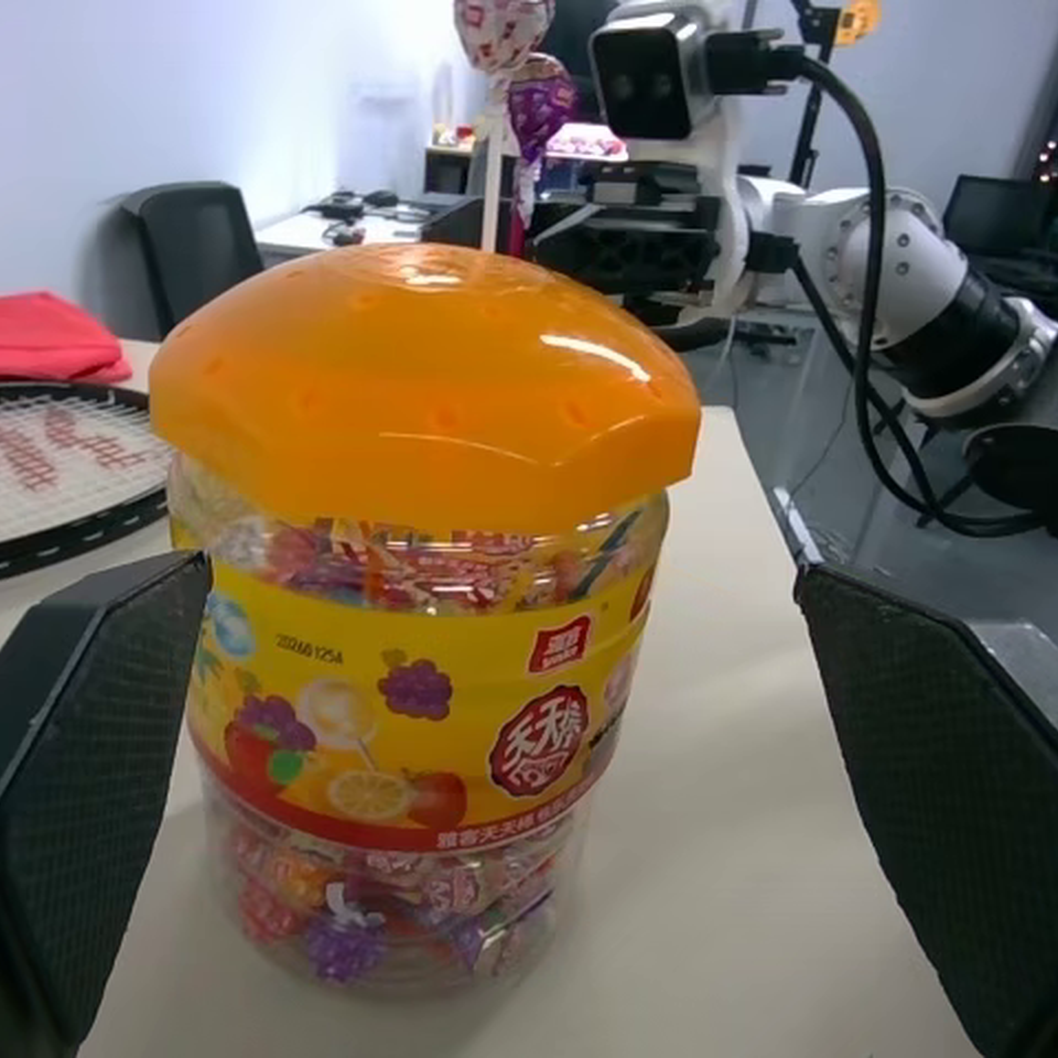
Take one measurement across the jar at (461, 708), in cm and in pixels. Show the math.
Actual size ≈ 19.6 cm
Opposite edges: (405, 245), (494, 976)
Apparent size = √((494 − 405)² + (976 − 245)²) = 736 px
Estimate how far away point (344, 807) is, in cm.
20.1
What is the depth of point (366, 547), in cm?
17.0
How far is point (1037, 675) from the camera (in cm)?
6.8
